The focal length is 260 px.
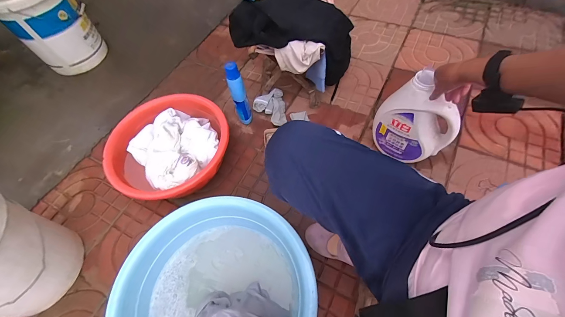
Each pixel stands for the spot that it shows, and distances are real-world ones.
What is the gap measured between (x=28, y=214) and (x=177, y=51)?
86.7 centimetres

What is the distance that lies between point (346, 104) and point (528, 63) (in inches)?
31.81

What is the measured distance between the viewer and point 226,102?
106.5cm

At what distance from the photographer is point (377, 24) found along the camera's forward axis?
1258mm

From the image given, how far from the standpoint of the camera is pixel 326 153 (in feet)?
1.354

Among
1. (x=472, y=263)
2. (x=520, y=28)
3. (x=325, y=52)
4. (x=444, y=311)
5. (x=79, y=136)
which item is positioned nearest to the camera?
(x=472, y=263)

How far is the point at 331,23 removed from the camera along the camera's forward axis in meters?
0.801

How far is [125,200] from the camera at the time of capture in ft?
2.833

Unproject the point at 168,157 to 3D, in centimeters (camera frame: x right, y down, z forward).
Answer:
(-36.0, -0.2, 83.2)

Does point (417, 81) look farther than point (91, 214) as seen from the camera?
No

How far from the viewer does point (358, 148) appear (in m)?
0.426

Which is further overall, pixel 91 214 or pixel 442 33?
pixel 442 33

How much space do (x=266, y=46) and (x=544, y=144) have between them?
939mm

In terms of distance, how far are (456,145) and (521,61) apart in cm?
58.1

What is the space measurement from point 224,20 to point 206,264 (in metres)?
1.155

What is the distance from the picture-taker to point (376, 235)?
40.8cm

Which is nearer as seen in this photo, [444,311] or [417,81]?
[444,311]

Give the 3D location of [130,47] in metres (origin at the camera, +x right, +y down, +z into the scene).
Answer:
(-0.696, -0.508, 1.212)

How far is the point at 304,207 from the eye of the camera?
43.6cm

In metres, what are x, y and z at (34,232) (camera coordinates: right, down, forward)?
(-0.606, 0.182, 0.647)

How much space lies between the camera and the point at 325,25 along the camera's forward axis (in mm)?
789

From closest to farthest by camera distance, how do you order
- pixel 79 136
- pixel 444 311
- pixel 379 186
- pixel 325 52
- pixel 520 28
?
pixel 444 311
pixel 379 186
pixel 325 52
pixel 79 136
pixel 520 28

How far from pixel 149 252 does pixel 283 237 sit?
31.9cm
